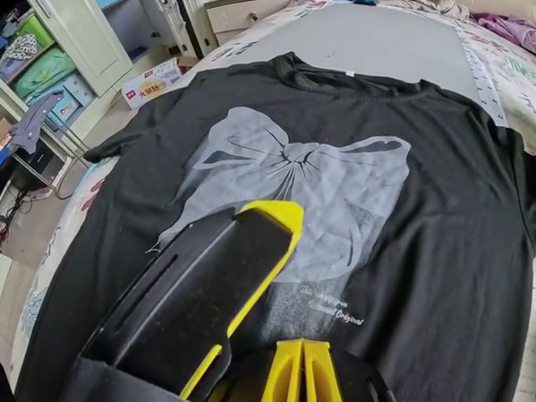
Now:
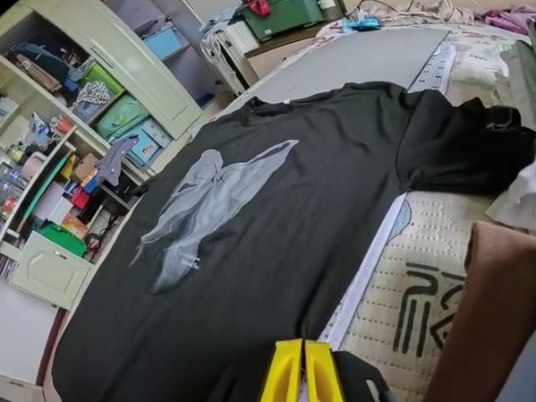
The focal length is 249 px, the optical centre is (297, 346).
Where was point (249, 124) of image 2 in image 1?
[297, 87]
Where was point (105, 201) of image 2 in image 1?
[14, 175]
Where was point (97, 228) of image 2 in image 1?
[4, 209]
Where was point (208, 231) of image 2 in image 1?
[341, 251]
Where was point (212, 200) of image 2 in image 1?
[310, 192]
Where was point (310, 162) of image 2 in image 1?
[443, 185]
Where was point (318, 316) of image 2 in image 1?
[509, 383]
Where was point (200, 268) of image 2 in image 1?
[360, 315]
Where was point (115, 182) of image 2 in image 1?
[32, 149]
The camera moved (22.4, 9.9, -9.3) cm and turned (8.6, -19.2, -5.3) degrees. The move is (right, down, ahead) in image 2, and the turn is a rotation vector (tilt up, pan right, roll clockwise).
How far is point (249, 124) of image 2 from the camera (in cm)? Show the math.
Match in image 1: (297, 87)
Lens distortion: too large to triangulate
Estimated depth ≈ 37.7 cm
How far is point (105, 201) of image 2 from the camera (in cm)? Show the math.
Match in image 1: (14, 175)
Lens distortion: too large to triangulate
Estimated depth ≈ 170.0 cm
